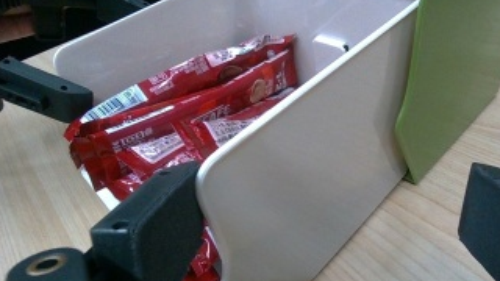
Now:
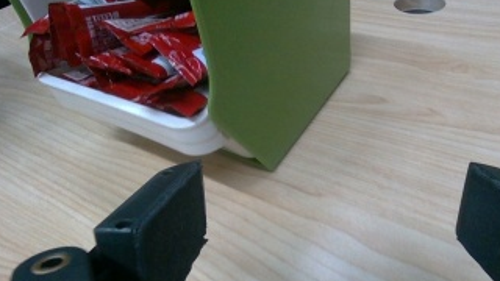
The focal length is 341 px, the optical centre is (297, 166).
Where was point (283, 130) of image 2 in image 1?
[435, 147]
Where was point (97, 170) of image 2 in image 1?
hidden
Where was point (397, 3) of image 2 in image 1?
out of view
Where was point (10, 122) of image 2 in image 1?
hidden
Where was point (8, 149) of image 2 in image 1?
hidden
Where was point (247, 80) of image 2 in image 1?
[428, 100]
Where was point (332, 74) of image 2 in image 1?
[483, 98]
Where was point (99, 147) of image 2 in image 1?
hidden
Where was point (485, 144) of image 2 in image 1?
out of view
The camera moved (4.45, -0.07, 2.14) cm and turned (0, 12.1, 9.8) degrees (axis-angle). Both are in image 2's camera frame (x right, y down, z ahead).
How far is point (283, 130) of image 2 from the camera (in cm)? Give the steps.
In image 1: (435, 147)
Lens distortion: small
With the camera's turn undone = (435, 147) rotated by (0, -12.1, -9.8) degrees = (352, 132)
Parallax in x = 352 − 283 = 69 px
Pixels from centre = 352 − 297 = 55 px
Depth = (focal length × move right − pixels from centre × move ahead) / parallax = (341 × 4.45 − 55 × 2.14) / 69 = (1517.45 − 117.7) / 69 = 1399.75 / 69 = 20.3 cm
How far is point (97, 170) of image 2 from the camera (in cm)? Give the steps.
In image 1: hidden, so can't triangulate
Depth by eye ≈ 22.6 cm
